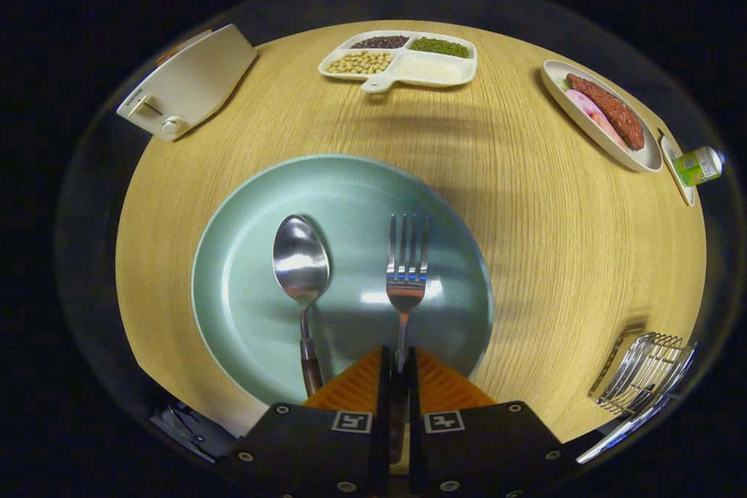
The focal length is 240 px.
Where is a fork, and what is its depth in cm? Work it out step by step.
Location: (408, 269)
Opposite edges: (386, 292), (424, 294)
Size in the image = sqrt((424 - 386)^2 + (294 - 292)^2) = 38 px
Actual size: about 2.3 cm
Distance = focal length * actual size / size in the image = 240 * 2.3 / 38 = 14.5 cm
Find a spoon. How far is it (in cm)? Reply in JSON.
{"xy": [298, 251], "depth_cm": 14.8}
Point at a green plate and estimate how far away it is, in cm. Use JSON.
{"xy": [344, 190], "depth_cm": 15.2}
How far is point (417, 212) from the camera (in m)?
0.147
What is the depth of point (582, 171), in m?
0.162
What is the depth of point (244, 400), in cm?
15.9
